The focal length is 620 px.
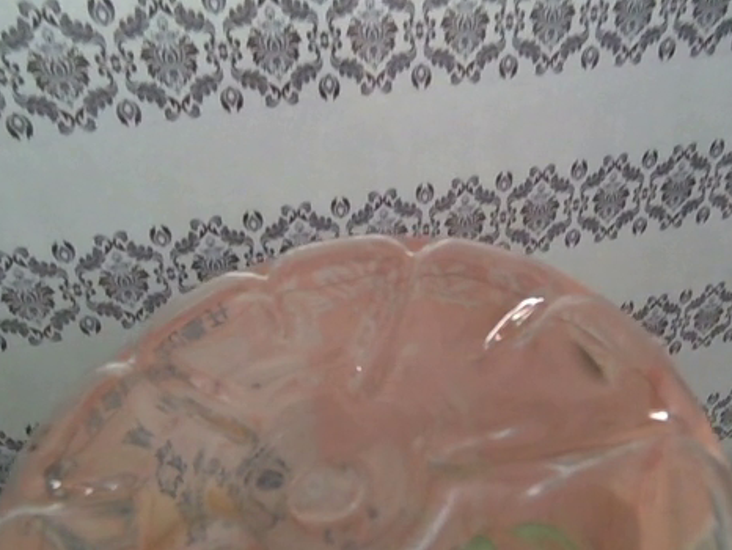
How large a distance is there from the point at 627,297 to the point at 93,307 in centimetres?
41.9

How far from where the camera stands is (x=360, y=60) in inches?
15.13

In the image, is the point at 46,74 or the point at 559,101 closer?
the point at 46,74

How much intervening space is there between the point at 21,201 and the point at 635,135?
41.6cm

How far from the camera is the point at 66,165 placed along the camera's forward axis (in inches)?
14.68

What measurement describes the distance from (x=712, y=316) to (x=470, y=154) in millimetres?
302

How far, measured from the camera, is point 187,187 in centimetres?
39.5

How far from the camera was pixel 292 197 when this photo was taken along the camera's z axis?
16.30 inches

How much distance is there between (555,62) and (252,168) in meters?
0.213

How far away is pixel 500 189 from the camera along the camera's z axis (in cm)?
44.7

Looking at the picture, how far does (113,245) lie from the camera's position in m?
0.401

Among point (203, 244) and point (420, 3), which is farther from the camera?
point (203, 244)

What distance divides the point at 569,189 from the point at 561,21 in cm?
11.9

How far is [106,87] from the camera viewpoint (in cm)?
35.9

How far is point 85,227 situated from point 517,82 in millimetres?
294

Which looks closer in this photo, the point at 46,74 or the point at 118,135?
the point at 46,74

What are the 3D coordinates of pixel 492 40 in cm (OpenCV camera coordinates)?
(8.1, -15.0, 39.7)

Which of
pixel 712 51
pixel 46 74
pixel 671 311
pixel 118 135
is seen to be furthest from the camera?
pixel 671 311

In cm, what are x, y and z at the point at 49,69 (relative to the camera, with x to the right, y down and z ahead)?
(-17.5, -11.3, 34.8)

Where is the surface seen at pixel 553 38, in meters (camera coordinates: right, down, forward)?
(0.123, -0.155, 0.405)

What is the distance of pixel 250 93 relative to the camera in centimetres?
37.9

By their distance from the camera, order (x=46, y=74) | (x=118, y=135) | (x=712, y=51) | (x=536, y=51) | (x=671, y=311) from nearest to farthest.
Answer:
(x=46, y=74), (x=118, y=135), (x=536, y=51), (x=712, y=51), (x=671, y=311)

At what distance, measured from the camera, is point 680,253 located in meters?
0.511
